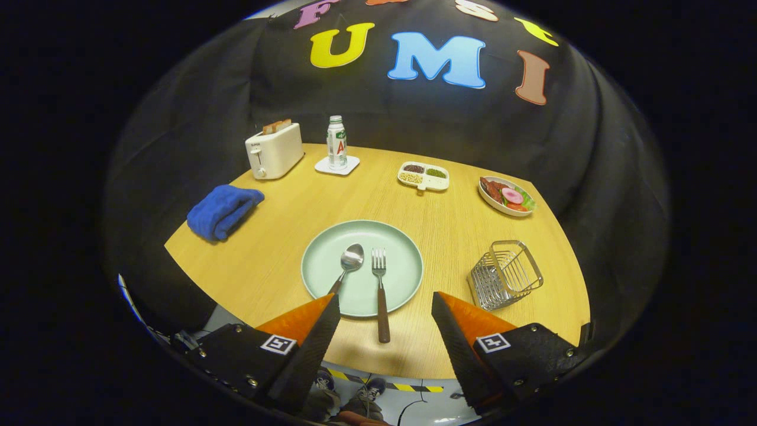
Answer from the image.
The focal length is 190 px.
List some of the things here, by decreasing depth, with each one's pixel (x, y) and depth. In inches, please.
white divided dish: [322, 165]; 24.9 in
white divided dish: [423, 181]; 22.1 in
white bottle: [336, 138]; 21.3 in
white bowl of food: [504, 195]; 20.3 in
white toaster: [271, 156]; 19.7 in
light green plate: [320, 267]; 12.7 in
metal wire basket: [508, 273]; 12.4 in

